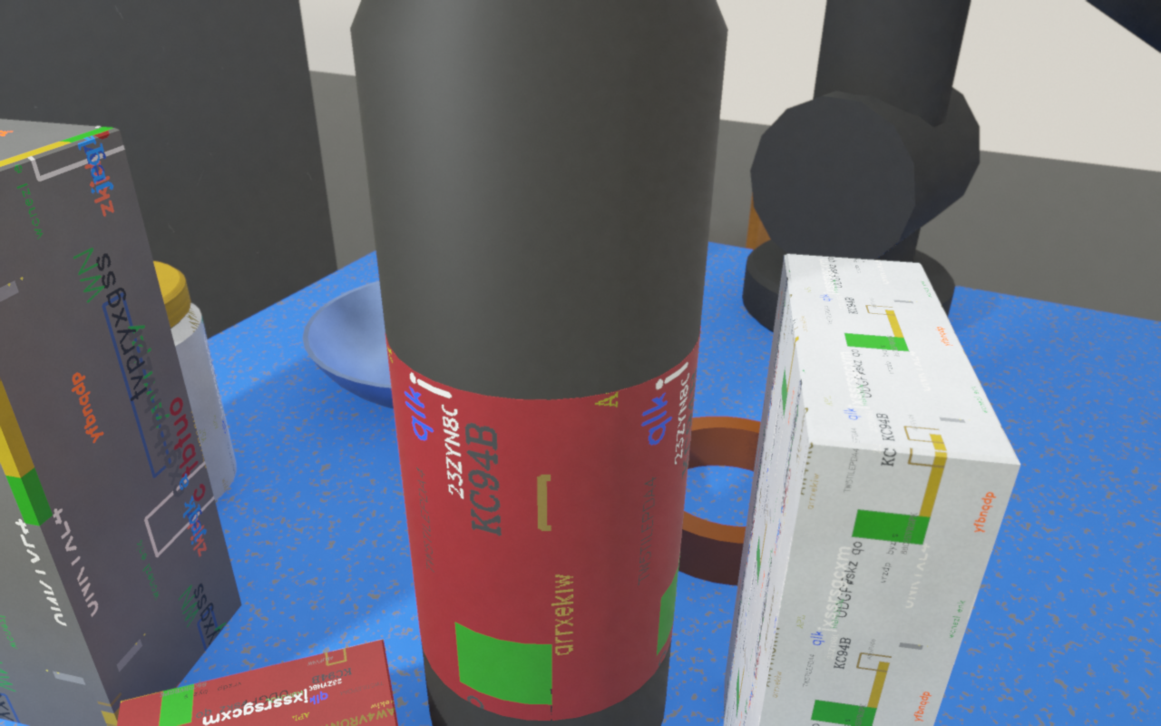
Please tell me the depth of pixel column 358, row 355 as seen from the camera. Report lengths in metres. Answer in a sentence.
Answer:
Along the camera's viewing axis, pixel column 358, row 355 is 0.510 m out.
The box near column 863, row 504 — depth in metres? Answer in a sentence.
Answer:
The camera is separated from the box near column 863, row 504 by 0.157 m.
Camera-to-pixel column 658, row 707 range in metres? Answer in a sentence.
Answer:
The z-distance from the camera to pixel column 658, row 707 is 0.287 m.
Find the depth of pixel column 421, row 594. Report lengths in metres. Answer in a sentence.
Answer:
The depth of pixel column 421, row 594 is 0.259 m.
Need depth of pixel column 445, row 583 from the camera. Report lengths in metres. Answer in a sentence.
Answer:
Judging by eye, pixel column 445, row 583 is 0.240 m from the camera.
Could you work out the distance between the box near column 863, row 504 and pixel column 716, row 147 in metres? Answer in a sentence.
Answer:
Pixel column 716, row 147 lies at a distance from the box near column 863, row 504 of about 0.091 m.
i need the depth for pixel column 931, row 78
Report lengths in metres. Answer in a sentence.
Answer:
Looking through the camera, pixel column 931, row 78 is about 0.485 m away.
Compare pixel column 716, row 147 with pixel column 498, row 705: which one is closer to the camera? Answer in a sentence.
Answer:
Between pixel column 716, row 147 and pixel column 498, row 705, the one more in the foreground is pixel column 716, row 147.
